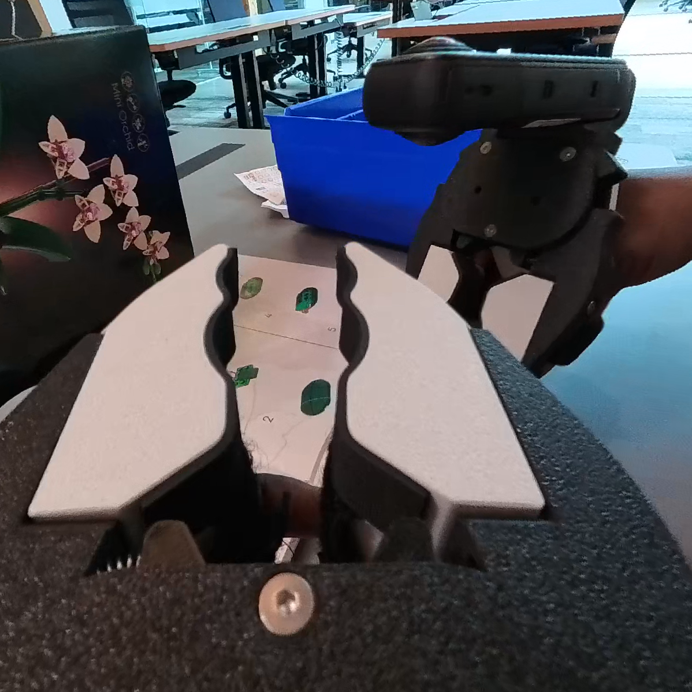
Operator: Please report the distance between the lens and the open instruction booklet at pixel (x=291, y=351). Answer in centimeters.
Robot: Roughly 30.4 centimeters.
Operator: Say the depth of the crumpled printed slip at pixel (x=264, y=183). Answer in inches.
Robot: Roughly 20.9 inches.
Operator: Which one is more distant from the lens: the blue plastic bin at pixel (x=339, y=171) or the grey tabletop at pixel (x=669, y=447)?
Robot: The blue plastic bin.
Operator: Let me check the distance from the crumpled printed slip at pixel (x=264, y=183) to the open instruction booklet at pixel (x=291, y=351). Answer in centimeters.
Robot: Roughly 31.0 centimeters.
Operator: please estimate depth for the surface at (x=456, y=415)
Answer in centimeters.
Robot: Roughly 8.1 centimeters.
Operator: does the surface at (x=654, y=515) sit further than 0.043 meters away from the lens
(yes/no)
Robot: Yes.
